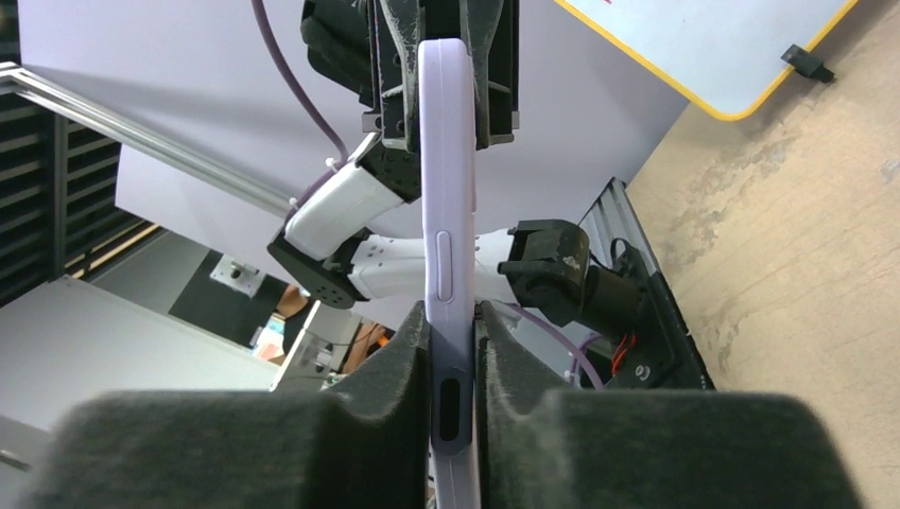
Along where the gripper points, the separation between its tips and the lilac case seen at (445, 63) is 0.015 m.
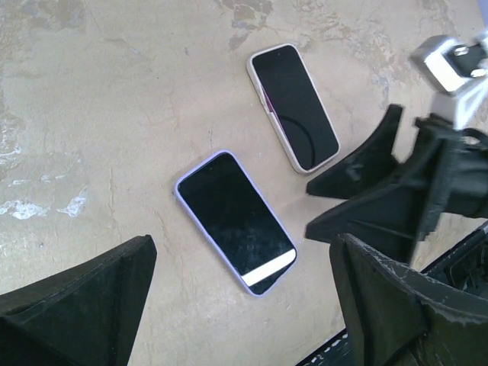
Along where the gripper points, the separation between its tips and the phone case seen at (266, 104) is 0.244 m.
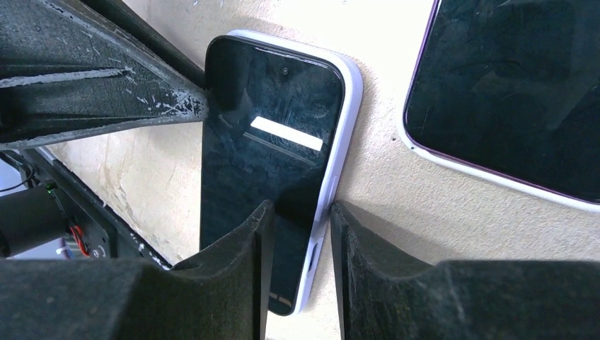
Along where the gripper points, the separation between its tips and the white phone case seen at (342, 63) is 0.026 m.
